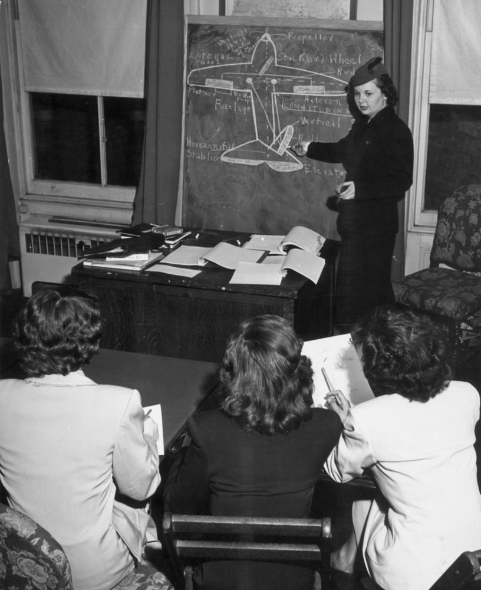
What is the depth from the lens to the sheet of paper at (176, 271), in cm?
292.0
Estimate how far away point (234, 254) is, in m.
3.033
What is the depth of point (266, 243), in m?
3.244
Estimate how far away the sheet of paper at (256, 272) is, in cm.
283.1
